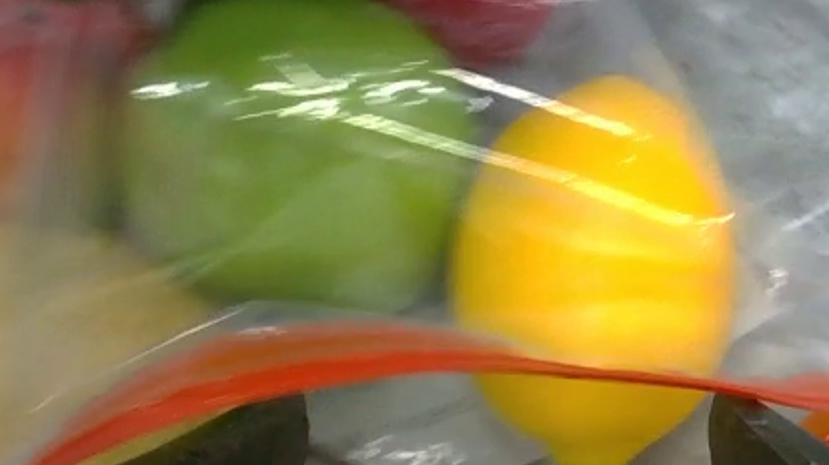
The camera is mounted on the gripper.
### Scanning the photo from the right edge inward, does the green fruit at x=297, y=149 show up earlier than the yellow fruit at x=593, y=253?
no

### From the camera's view, the green fruit at x=297, y=149 is not on which side of the yellow fruit at x=593, y=253: left or right?
right

